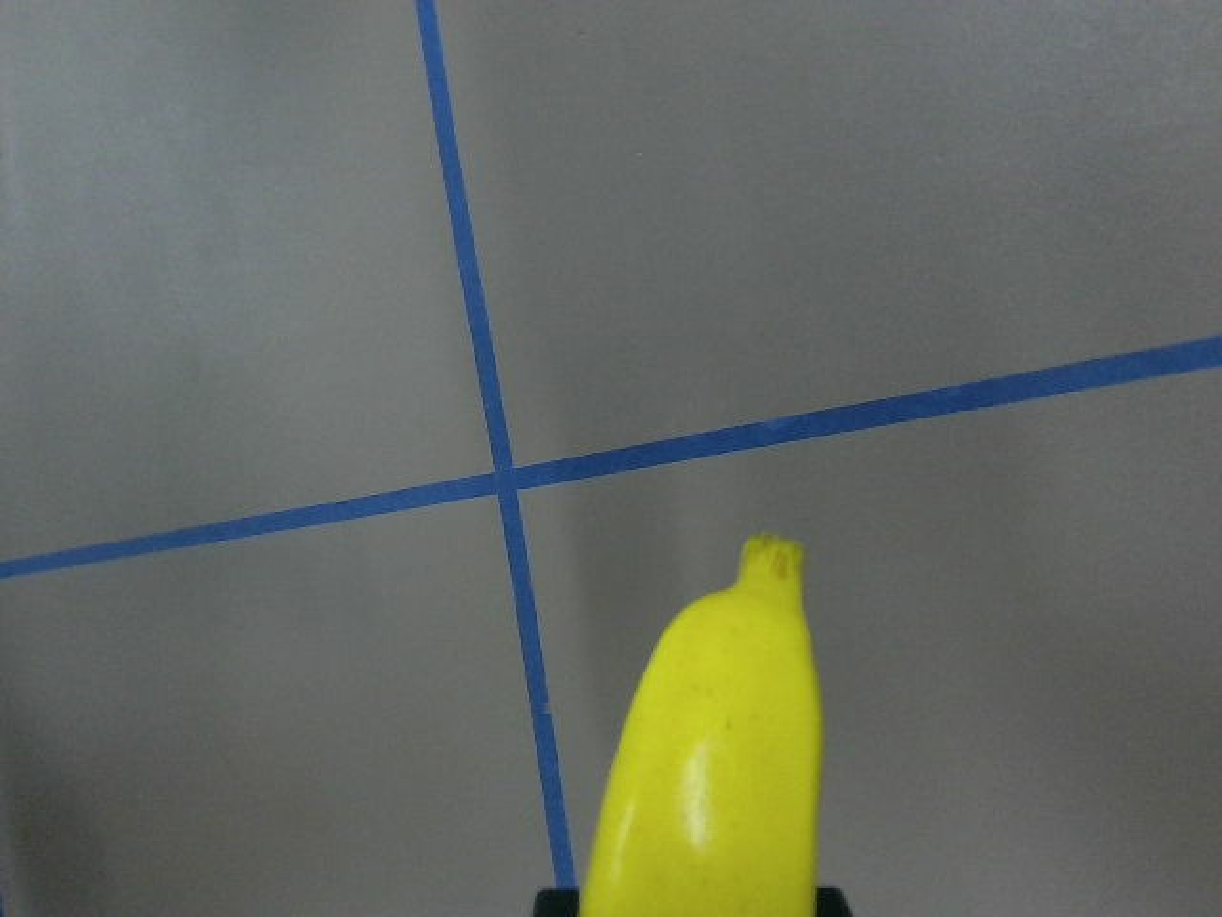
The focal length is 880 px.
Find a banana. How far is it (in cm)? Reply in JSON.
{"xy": [711, 803], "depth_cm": 14.3}
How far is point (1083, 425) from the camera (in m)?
0.312
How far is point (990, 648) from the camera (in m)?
0.325
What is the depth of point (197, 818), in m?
0.477
